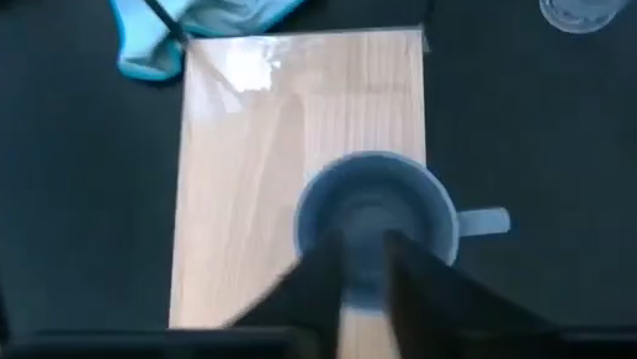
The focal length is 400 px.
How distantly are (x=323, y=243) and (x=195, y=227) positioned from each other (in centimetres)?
24.1

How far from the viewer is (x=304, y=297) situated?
0.220 feet

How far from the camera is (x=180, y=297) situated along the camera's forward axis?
0.31 metres

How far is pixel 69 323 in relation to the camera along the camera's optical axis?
0.36 m

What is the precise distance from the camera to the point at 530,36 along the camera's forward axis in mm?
348

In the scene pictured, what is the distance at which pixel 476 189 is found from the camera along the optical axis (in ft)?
1.10

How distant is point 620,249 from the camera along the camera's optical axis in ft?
1.01

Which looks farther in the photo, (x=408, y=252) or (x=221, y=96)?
(x=221, y=96)

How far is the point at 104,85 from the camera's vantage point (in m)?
0.39

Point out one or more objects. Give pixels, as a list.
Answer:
- grey-blue mug (378, 215)

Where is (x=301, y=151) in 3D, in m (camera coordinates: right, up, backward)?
(-0.013, 0.022, -0.313)

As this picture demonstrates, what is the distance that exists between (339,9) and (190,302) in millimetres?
288

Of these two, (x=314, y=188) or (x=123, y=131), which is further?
(x=123, y=131)

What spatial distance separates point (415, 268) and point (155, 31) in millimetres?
357

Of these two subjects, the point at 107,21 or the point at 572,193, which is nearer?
the point at 572,193

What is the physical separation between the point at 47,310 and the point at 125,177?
0.459 feet

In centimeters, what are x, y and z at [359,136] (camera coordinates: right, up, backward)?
(3.2, 3.3, -30.9)

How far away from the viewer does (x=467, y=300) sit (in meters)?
0.07
